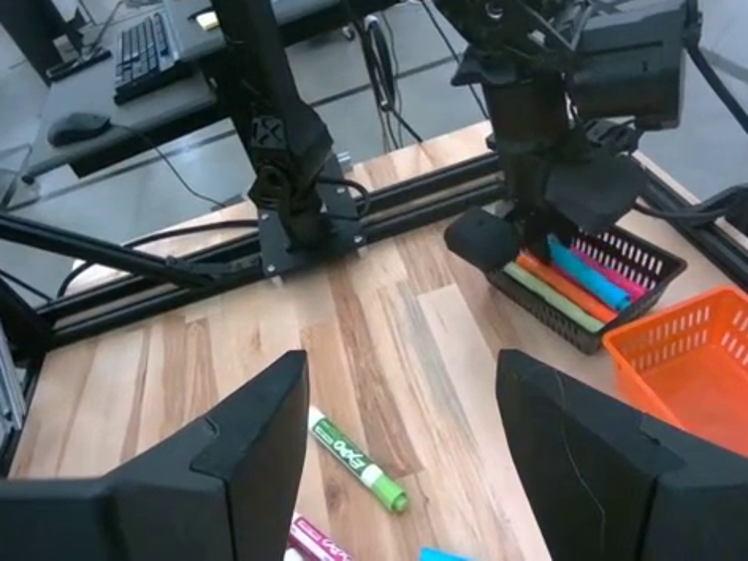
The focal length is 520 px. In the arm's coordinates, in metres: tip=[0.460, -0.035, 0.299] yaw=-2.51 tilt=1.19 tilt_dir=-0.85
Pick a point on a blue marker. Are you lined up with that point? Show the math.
Blue marker: pixel (568, 262)
Where the gripper would land if lowered vertically: below the picture
Offset right in the picture: about 0.139 m
Offset up in the picture: about 0.302 m
Picture right, in the arm's axes = (cos(yaw), sin(yaw)) = (cos(-2.51), sin(-2.51)) = (-0.807, -0.590)
Picture up, in the arm's axes = (-sin(yaw), cos(yaw)) = (0.590, -0.807)
Move = offset right * picture right + offset up * picture up = 0.139 * (-0.807, -0.590) + 0.302 * (0.590, -0.807) = (0.066, -0.326) m
Goal = tip + move = (0.460, -0.035) + (0.066, -0.326) = (0.526, -0.361) m
Distance to move = sqrt(0.066^2 + (-0.326)^2) = 0.333 m
Lined up (within 0.02 m)? 0.333 >= 0.02, so no
